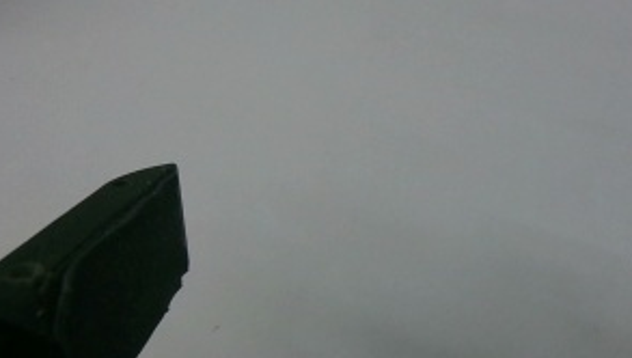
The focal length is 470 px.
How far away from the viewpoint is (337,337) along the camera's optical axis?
14.4cm

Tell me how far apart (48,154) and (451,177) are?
17.6 centimetres

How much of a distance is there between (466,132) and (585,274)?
0.070m

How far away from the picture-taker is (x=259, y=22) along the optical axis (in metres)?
0.261

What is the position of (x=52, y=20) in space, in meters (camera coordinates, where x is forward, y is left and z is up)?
(0.299, 0.160, 0.098)

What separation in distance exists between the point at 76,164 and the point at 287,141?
92 millimetres

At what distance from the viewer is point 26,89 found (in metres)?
0.256

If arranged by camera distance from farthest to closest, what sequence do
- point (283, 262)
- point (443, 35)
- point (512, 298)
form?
point (443, 35) > point (283, 262) > point (512, 298)

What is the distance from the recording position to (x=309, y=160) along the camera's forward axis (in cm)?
19.1

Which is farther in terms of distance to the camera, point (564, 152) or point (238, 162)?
point (238, 162)

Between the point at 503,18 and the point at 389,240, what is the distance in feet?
0.467

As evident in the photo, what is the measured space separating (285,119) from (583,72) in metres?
0.135

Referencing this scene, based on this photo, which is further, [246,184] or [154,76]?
[154,76]

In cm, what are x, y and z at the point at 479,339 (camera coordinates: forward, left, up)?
(13.6, -4.8, -4.7)

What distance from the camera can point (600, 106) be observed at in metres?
0.181

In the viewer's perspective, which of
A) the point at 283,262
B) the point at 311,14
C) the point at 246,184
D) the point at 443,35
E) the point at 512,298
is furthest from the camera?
the point at 311,14

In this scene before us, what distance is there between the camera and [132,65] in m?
0.254

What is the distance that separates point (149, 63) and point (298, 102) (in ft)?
0.301

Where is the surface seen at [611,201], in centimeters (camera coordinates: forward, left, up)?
(15.4, -10.4, -0.8)

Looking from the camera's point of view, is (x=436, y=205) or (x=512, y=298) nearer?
(x=512, y=298)

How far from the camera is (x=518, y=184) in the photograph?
16.6 centimetres

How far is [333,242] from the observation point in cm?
16.5

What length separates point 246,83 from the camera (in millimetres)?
229
